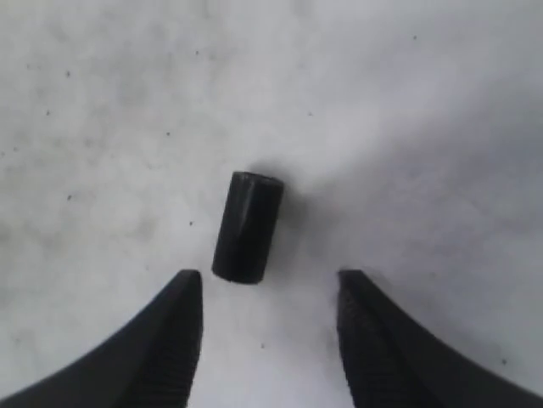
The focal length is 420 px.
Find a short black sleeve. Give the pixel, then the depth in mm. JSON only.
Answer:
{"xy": [247, 227], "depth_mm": 130}

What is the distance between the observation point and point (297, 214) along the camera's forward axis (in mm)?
140

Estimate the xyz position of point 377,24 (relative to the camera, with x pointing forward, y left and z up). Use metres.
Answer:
(0.131, -0.033, 0.050)

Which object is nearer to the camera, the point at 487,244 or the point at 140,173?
the point at 487,244

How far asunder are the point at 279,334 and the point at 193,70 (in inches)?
3.79

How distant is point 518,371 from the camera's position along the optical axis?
12.4cm

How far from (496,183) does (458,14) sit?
51mm

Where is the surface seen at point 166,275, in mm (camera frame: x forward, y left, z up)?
(154, 39, -33)

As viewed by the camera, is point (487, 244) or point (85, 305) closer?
point (487, 244)

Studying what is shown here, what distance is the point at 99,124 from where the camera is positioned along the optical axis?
159 mm

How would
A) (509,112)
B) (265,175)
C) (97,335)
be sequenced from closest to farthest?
(509,112) → (265,175) → (97,335)

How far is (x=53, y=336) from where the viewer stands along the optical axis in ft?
0.554

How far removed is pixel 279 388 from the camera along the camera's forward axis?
144 millimetres

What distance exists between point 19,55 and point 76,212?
68 millimetres

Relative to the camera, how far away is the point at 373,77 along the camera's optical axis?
13.2 centimetres

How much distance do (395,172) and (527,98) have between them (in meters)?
0.041

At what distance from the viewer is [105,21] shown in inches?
6.19

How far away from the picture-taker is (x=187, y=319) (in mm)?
99
